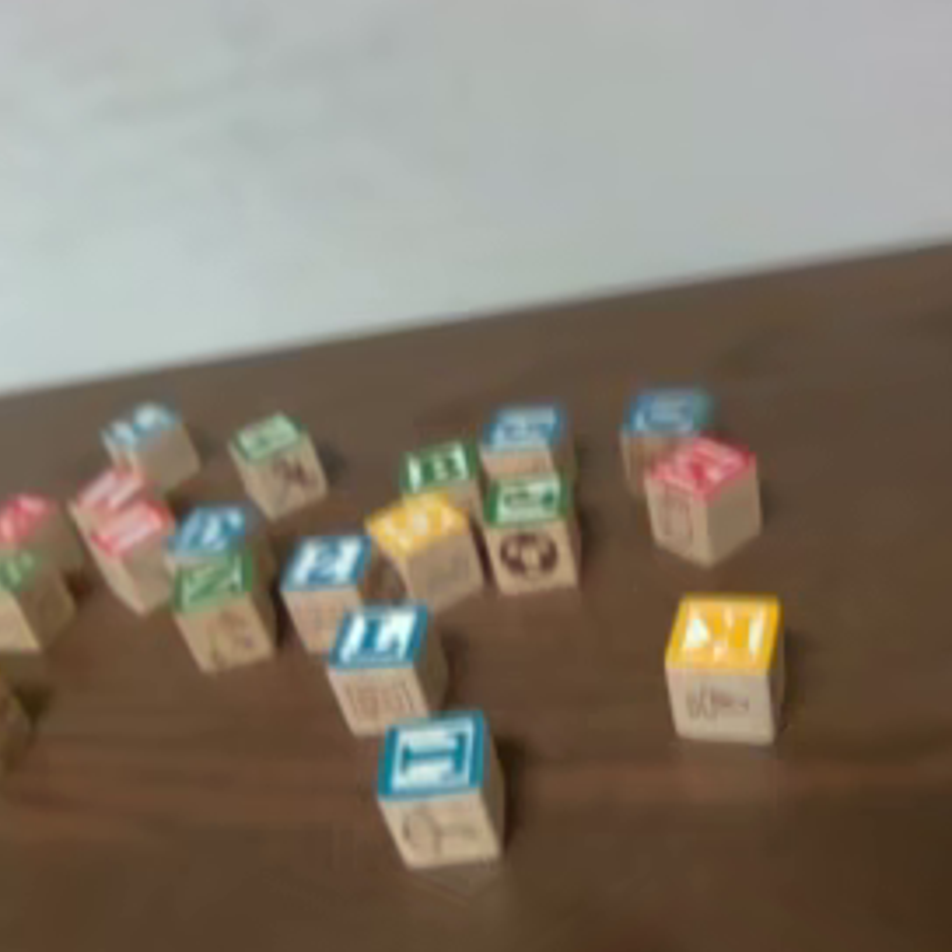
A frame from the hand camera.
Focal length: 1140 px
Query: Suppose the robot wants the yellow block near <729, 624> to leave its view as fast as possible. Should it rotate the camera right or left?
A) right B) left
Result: B) left
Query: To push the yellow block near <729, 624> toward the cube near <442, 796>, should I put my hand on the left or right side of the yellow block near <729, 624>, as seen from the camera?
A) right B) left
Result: A) right
